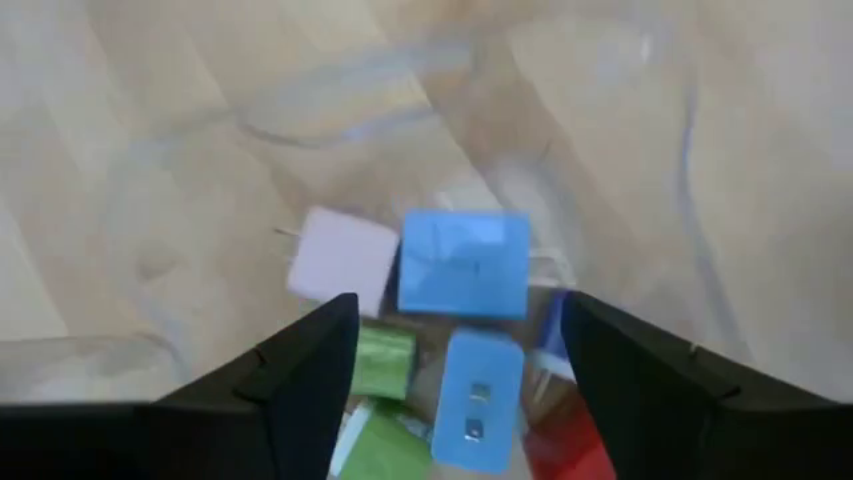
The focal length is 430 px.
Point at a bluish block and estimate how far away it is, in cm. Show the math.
Position in the image: (467, 247)
Endpoints: (400, 258), (528, 267)
Size in pixels = √((528 - 400)² + (267 - 258)²) = 128 px
Physical size ≈ 5.2 cm
Depth = focal length · physical size / size in pixels = 430 · 5.2 / 128 = 17.5 cm
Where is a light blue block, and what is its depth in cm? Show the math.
Position in the image: (484, 367)
Endpoints: (440, 394), (517, 407)
Size in pixels = √((517 - 440)² + (407 - 394)²) = 78 px
Physical size ≈ 2.6 cm
Depth = focal length · physical size / size in pixels = 430 · 2.6 / 78 = 14.3 cm
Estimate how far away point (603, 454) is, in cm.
14.0
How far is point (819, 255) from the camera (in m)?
0.190
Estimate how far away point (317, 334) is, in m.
0.080
